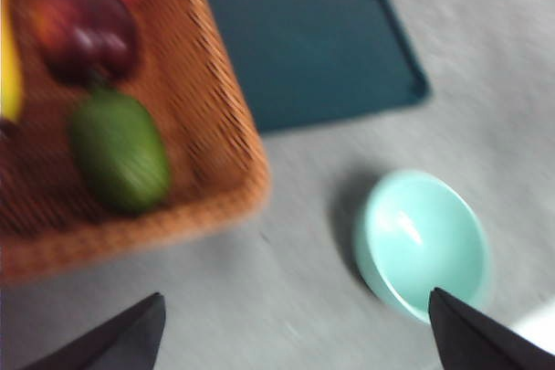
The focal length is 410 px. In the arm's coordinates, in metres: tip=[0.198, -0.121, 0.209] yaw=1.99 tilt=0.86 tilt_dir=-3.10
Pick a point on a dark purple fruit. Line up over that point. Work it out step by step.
Dark purple fruit: at (87, 42)
Where the gripper would land: (191, 353)
Offset right in the picture ≈ -0.095 m
Offset up in the picture ≈ 0.176 m
Picture right, in the arm's axes = (cos(yaw), sin(yaw)) = (cos(1.99), sin(1.99)) = (-0.407, 0.913)
Picture up, in the arm's axes = (-sin(yaw), cos(yaw)) = (-0.913, -0.407)
Move = offset right · picture right + offset up · picture up = -0.095 · (-0.407, 0.913) + 0.176 · (-0.913, -0.407) = (-0.122, -0.158) m
New position = tip + move = (0.198, -0.121) + (-0.122, -0.158) = (0.076, -0.279) m
Length of the move = √((-0.122)² + (-0.158)²) = 0.200 m
Lined up before the move (within 0.02 m)? 0.200 ≥ 0.02, so no
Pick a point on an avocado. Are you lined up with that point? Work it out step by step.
Avocado: at (121, 149)
Where the gripper would land: (191, 353)
Offset right in the picture ≈ -0.064 m
Offset up in the picture ≈ 0.107 m
Picture right, in the arm's axes = (cos(yaw), sin(yaw)) = (cos(1.99), sin(1.99)) = (-0.407, 0.913)
Picture up, in the arm's axes = (-sin(yaw), cos(yaw)) = (-0.913, -0.407)
Move = offset right · picture right + offset up · picture up = -0.064 · (-0.407, 0.913) + 0.107 · (-0.913, -0.407) = (-0.072, -0.102) m
New position = tip + move = (0.198, -0.121) + (-0.072, -0.102) = (0.126, -0.223) m
Length of the move = √((-0.072)² + (-0.102)²) = 0.125 m
Lined up (within 0.02 m)? 0.125 ≥ 0.02, so no
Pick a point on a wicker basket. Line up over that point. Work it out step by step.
Wicker basket: at (220, 120)
Where the gripper would land: (191, 353)
Offset right in the picture ≈ -0.005 m (as if seen from straight overhead; perspective puts the point's pixel right of the landing spot)
Offset up in the picture ≈ 0.154 m
Picture right, in the arm's axes = (cos(yaw), sin(yaw)) = (cos(1.99), sin(1.99)) = (-0.407, 0.913)
Picture up, in the arm's axes = (-sin(yaw), cos(yaw)) = (-0.913, -0.407)
Move = offset right · picture right + offset up · picture up = -0.005 · (-0.407, 0.913) + 0.154 · (-0.913, -0.407) = (-0.139, -0.067) m
New position = tip + move = (0.198, -0.121) + (-0.139, -0.067) = (0.059, -0.188) m
Length of the move = √((-0.139)² + (-0.067)²) = 0.154 m
Lined up before the move (within 0.02 m)? 0.154 ≥ 0.02, so no
